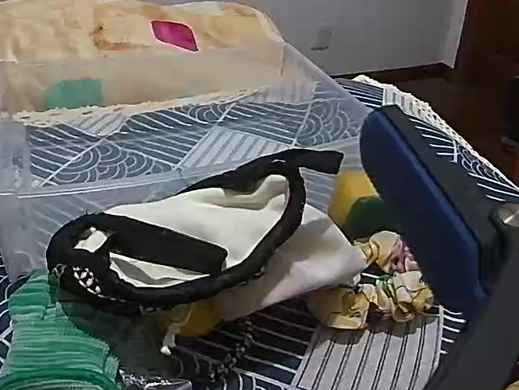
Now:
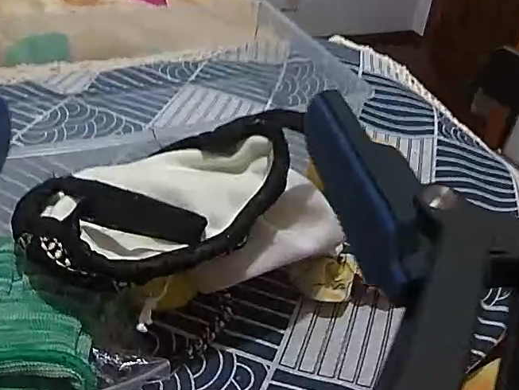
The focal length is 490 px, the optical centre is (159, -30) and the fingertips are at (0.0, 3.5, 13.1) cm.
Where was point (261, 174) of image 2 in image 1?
[278, 210]
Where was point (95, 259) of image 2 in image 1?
[124, 286]
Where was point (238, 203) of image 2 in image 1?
[256, 236]
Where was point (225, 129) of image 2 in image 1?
[246, 168]
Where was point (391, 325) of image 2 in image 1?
[405, 351]
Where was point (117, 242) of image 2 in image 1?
[144, 272]
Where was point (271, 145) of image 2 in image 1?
[288, 183]
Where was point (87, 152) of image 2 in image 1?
[119, 191]
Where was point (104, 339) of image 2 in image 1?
[131, 361]
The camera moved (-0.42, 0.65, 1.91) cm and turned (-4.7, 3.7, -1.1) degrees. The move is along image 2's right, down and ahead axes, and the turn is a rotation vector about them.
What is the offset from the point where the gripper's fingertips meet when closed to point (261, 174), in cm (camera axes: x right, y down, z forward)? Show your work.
In image 1: (278, 210)
Lens distortion: too large to triangulate
Depth: about 20.2 cm
Right of the camera: about 4.5 cm
Down from the camera: about 9.1 cm
Offset = (right, down, depth) - fingertips = (4.5, 9.1, 20.2) - (0.0, 3.5, 13.1) = (4.5, 5.6, 7.1) cm
Between the fingers? no
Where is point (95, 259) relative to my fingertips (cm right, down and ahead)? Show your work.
In image 1: (124, 286)
Lens distortion: too large to triangulate
Depth: about 15.9 cm
Right of the camera: about -2.4 cm
Down from the camera: about 10.7 cm
Offset = (right, down, depth) - fingertips = (-2.4, 10.7, 15.9) - (0.0, 3.5, 13.1) = (-2.4, 7.2, 2.8) cm
Between the fingers? no
